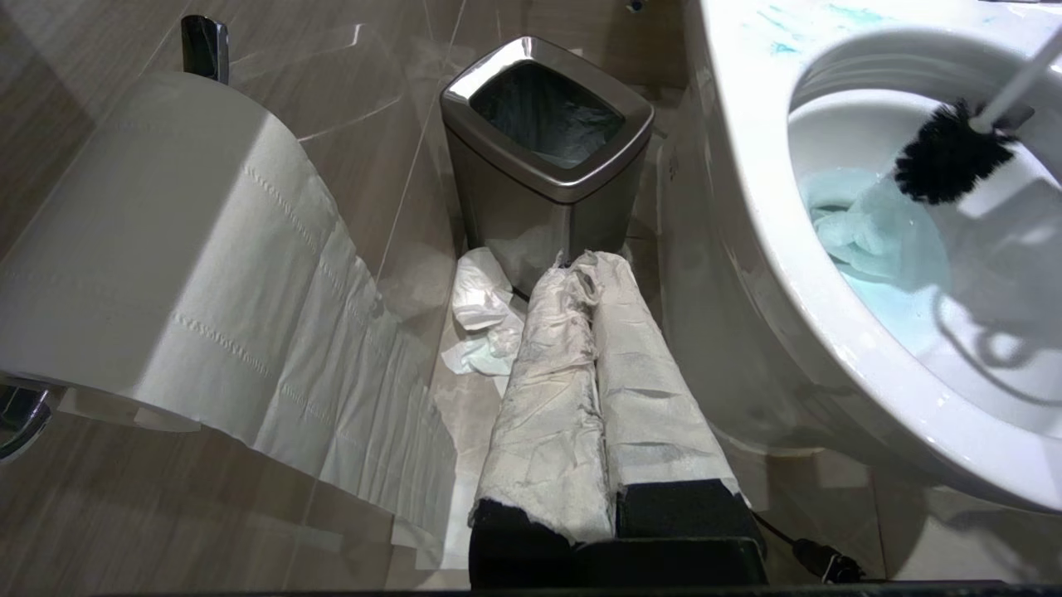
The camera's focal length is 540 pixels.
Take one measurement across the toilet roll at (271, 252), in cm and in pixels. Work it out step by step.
Real size ≈ 10.1 cm
Edges: (212, 426), (305, 156)
Size in the image = √((305 - 212)² + (426 - 156)²) = 286 px
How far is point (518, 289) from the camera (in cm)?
84.1
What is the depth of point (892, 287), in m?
0.569
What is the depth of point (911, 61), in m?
0.524
